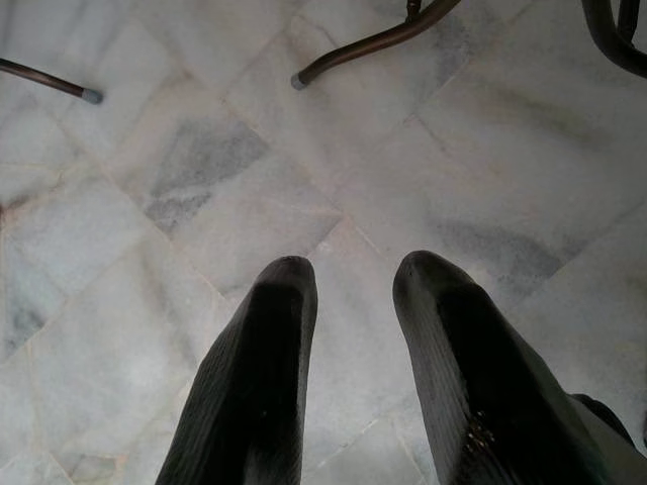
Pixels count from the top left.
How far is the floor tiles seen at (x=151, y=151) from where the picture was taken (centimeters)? 79.2 centimeters.
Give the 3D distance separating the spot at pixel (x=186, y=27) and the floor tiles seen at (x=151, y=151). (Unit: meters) I get 0.256 meters.
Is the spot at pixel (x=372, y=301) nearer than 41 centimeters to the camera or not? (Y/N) N.
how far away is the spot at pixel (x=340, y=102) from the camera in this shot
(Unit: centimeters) That's 70.4 centimeters.
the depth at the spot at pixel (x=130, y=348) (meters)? It's about 0.765 meters away.
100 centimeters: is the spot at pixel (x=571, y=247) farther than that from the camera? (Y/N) N.
